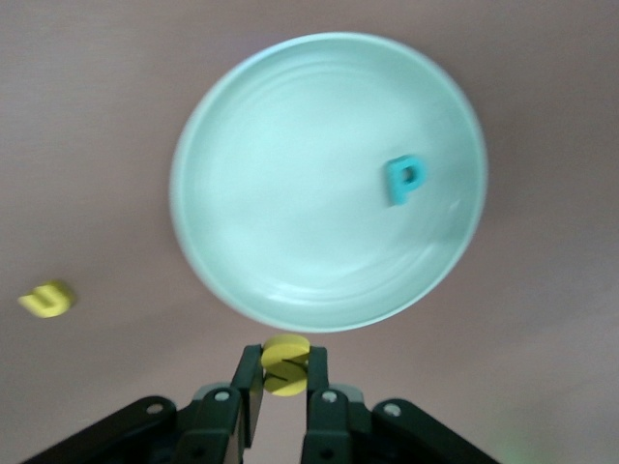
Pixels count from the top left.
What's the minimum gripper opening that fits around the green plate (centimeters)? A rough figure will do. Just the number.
20
